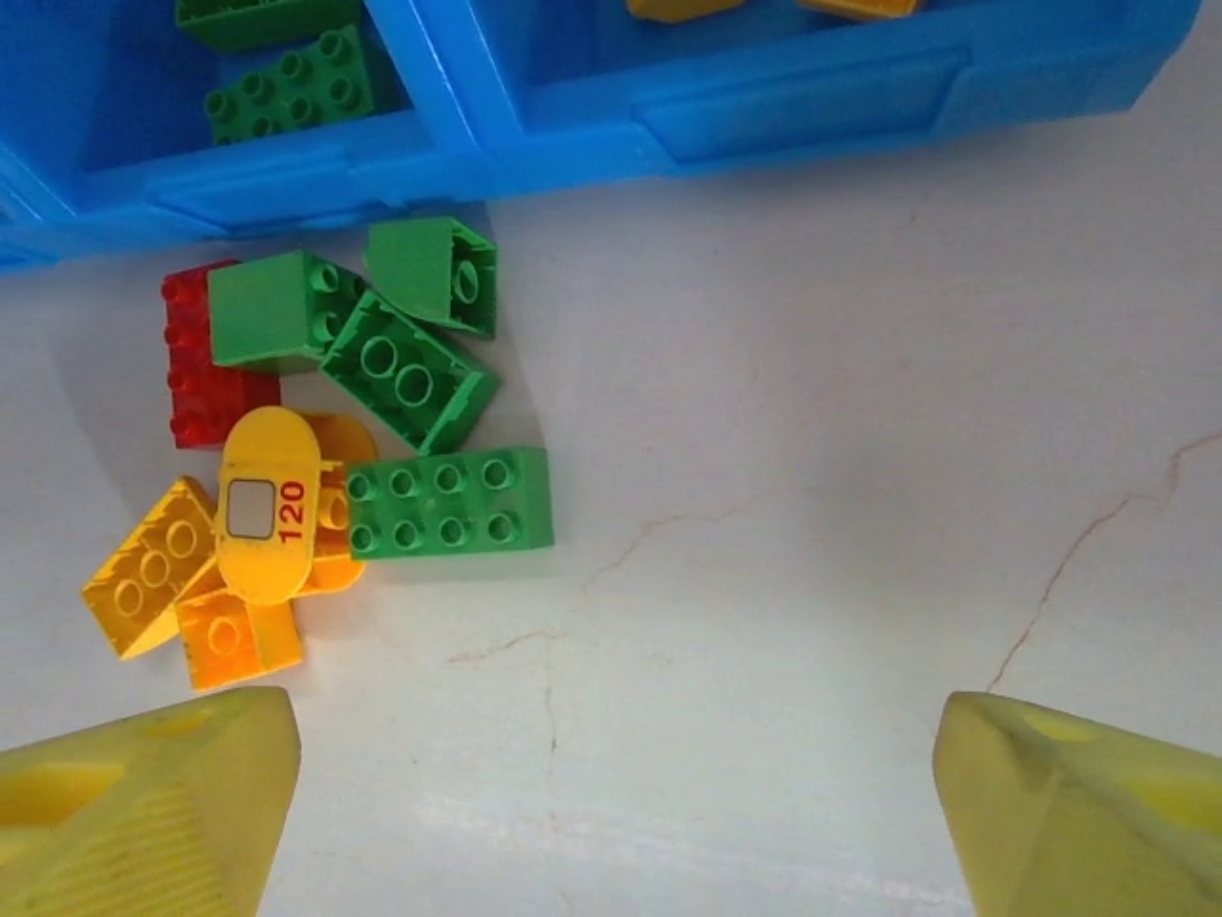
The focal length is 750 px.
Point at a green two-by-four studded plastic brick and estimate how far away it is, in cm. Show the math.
Position in the image: (468, 501)
Edge pixels: (351, 511), (549, 496)
Span in the image = sqrt((549 - 351)^2 + (511 - 496)^2) = 199 px
Real span: about 6.4 cm
Distance from the camera = focal length * real span / span in the image = 750 * 6.4 / 199 = 24.1 cm
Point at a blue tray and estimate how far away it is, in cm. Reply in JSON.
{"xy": [537, 94], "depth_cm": 18.5}
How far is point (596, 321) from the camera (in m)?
0.24
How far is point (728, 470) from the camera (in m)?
0.22
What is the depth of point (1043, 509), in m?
0.20
